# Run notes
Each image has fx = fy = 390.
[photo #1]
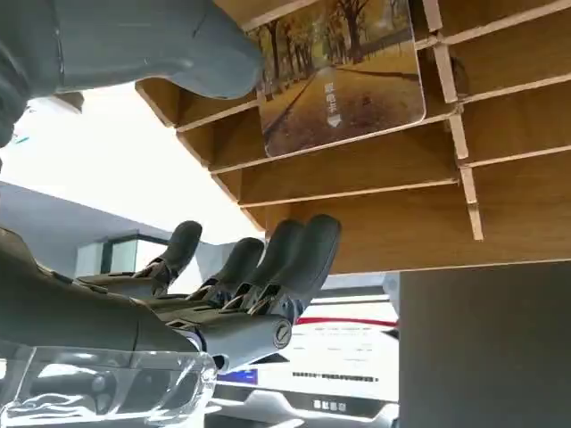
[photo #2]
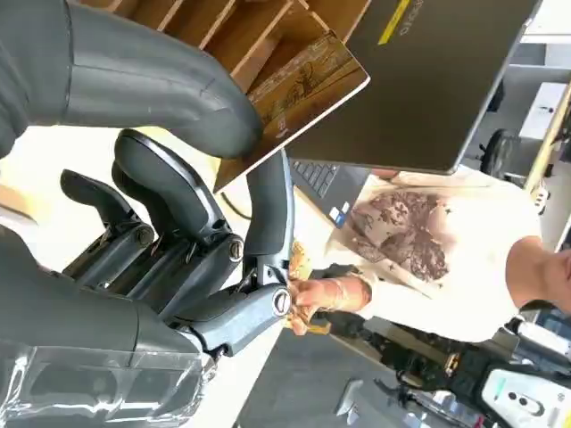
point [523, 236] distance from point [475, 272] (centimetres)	11.9
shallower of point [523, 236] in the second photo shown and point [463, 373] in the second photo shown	point [523, 236] in the second photo shown
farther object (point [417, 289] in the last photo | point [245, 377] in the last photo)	point [417, 289] in the last photo
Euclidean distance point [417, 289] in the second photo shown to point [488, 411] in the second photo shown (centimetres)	119.1
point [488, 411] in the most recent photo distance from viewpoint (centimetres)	167.2
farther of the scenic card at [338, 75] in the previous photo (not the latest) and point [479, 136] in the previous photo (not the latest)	point [479, 136] in the previous photo (not the latest)
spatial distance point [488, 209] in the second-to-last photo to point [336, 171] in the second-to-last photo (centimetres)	7.6
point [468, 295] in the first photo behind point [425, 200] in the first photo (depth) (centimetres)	5.4
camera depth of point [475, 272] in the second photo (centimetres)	83.1
